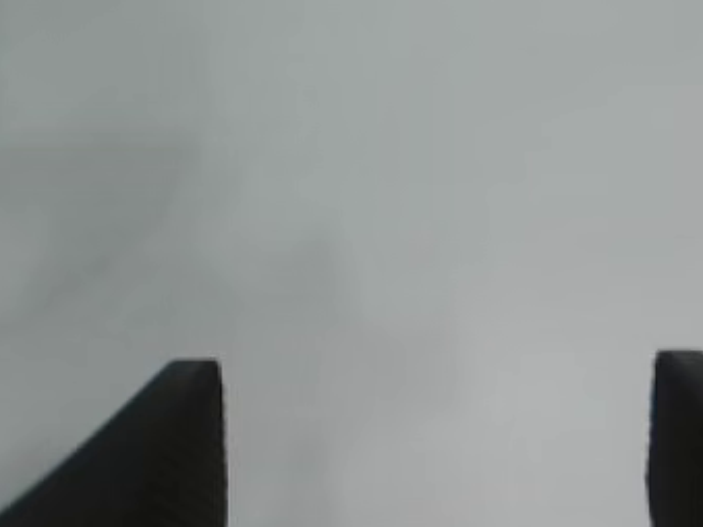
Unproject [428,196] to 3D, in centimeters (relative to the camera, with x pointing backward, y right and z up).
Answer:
(-39.4, 2.9, 2.5)

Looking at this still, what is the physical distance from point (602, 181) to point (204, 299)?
0.151 metres

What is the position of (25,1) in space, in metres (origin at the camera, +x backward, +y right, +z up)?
(-0.480, -0.146, 0.118)

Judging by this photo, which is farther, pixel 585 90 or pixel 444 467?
pixel 585 90

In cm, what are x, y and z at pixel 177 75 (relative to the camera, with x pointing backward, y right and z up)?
(-44.4, -7.3, 7.8)

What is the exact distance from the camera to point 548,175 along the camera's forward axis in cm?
39.5

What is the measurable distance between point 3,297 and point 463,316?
6.36 inches

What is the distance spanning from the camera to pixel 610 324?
0.356 meters

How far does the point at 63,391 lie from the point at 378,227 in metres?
0.120

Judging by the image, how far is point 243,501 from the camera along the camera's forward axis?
1.094ft

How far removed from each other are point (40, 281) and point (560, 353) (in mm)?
184

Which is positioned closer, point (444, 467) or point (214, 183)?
point (444, 467)

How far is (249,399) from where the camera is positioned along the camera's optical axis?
0.353 metres

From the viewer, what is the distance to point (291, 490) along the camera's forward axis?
33.4 cm

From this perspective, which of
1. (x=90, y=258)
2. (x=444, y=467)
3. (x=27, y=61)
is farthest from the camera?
(x=27, y=61)

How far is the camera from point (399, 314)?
366mm

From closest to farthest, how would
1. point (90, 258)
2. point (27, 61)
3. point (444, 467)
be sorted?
point (444, 467), point (90, 258), point (27, 61)

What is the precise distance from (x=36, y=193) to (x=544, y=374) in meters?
0.203

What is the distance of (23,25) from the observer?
47.0cm

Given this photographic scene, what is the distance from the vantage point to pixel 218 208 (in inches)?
15.77

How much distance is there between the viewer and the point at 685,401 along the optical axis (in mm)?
106

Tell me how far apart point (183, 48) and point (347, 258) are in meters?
0.134

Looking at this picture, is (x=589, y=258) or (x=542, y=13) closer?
(x=589, y=258)
